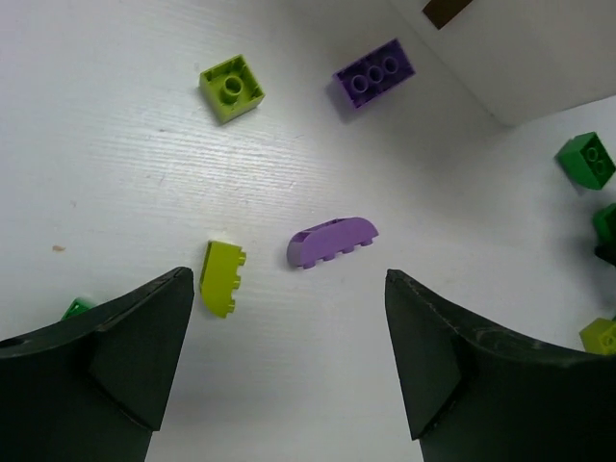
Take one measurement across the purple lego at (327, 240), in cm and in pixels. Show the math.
Physical size ~ 6.6 cm
Endpoints: (287, 256), (372, 224)
Size in pixels = sqrt((372 - 287)**2 + (256 - 224)**2) = 91 px
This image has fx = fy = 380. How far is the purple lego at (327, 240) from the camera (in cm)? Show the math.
Distance = focal length * physical size / size in pixels = 380 * 6.6 / 91 = 27.6 cm
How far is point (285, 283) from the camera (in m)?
0.286
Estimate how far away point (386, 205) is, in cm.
31.3
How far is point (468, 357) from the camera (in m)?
0.074
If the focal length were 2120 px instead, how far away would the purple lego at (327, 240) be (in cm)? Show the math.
Distance = focal length * physical size / size in pixels = 2120 * 6.6 / 91 = 153.8 cm
